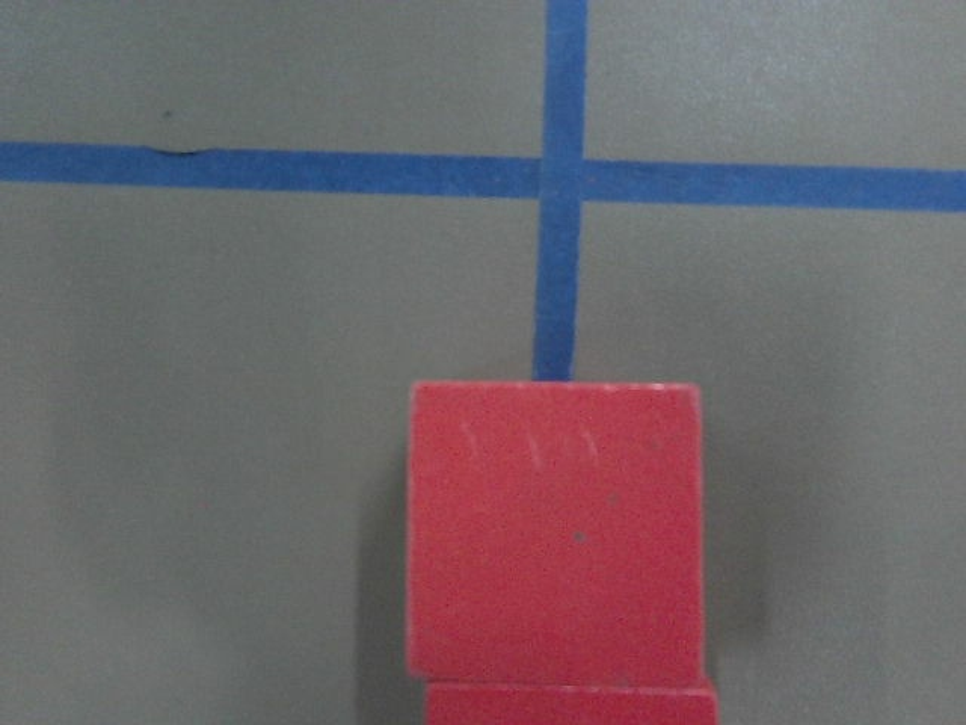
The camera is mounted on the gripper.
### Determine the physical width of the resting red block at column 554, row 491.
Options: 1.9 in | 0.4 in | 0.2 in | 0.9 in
1.9 in

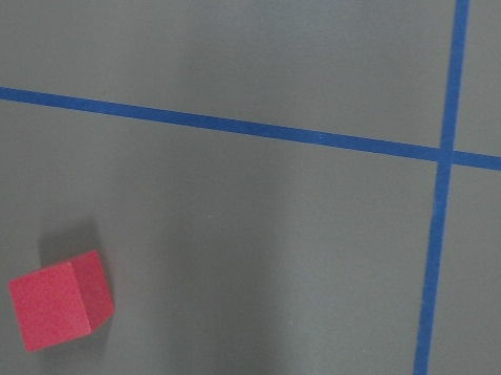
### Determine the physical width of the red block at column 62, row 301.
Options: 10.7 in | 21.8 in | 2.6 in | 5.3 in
2.6 in

